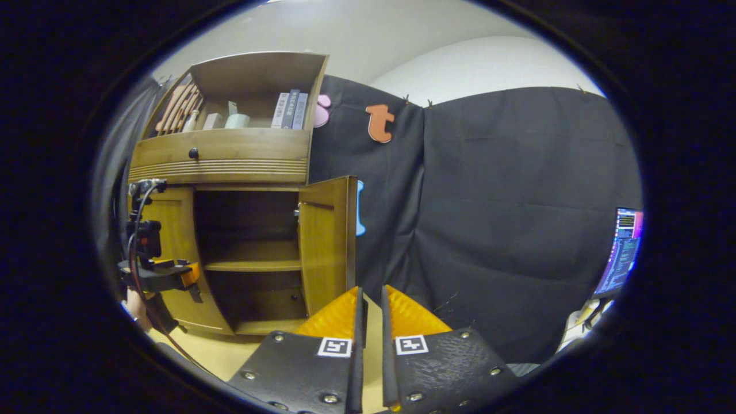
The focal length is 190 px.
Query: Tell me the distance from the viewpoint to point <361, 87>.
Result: Approximately 11.6 inches.
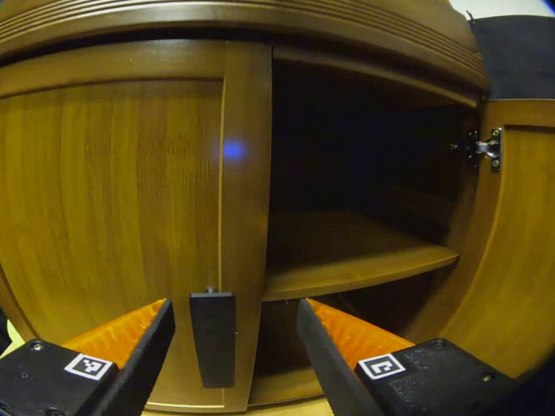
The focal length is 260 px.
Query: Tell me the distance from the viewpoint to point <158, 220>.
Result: Approximately 6.4 inches.
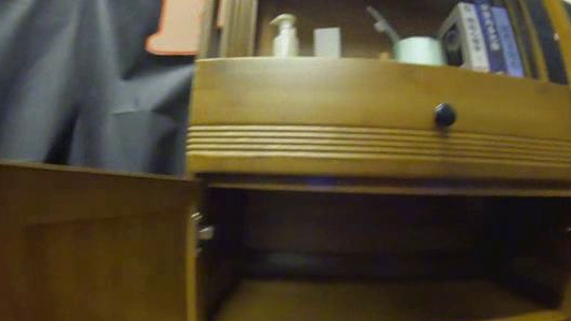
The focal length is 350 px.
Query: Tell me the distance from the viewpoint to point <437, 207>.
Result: Approximately 25.5 inches.
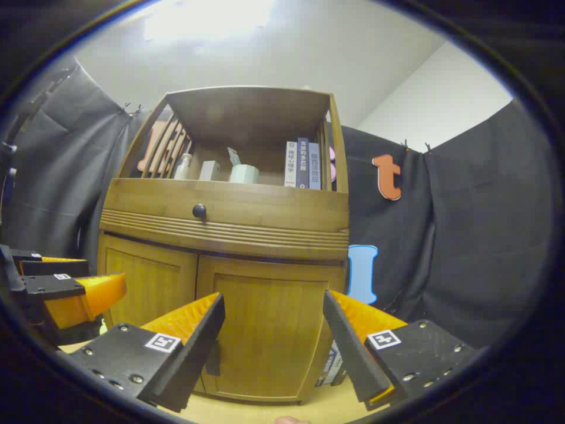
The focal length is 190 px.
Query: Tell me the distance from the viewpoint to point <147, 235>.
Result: Approximately 12.2 inches.
